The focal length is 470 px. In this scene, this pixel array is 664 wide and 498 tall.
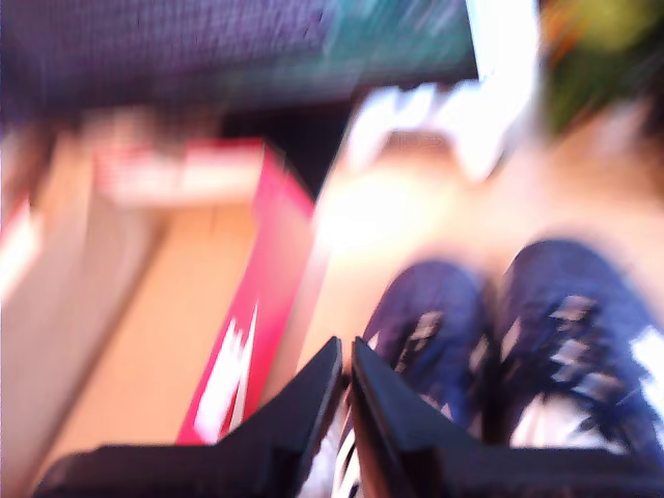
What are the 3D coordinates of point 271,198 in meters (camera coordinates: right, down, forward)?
(-0.053, -0.040, 0.374)

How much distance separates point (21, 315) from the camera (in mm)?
420

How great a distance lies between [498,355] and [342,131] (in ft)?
1.075

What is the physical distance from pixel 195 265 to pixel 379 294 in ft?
0.686

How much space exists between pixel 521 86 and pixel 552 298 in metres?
0.289

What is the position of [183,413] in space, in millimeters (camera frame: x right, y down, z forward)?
(-131, 140, 401)

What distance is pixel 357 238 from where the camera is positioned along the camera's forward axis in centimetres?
43.8

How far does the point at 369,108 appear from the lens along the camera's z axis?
0.474 metres

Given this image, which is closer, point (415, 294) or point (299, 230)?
point (415, 294)

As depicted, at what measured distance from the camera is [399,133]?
490 mm

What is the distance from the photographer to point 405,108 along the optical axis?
17.69 inches

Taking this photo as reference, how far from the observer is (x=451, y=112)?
428 mm

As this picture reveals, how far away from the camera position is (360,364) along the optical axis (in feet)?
0.362

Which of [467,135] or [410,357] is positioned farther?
[467,135]

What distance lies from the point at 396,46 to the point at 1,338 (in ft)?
1.331

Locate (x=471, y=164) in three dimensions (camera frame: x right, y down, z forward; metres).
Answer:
(0.123, -0.078, 0.435)

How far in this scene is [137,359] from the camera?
1.482ft

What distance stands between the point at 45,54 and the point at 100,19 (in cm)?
9.8

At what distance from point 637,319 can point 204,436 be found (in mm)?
268

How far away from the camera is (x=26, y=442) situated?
0.424 meters

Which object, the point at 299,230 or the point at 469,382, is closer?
the point at 469,382
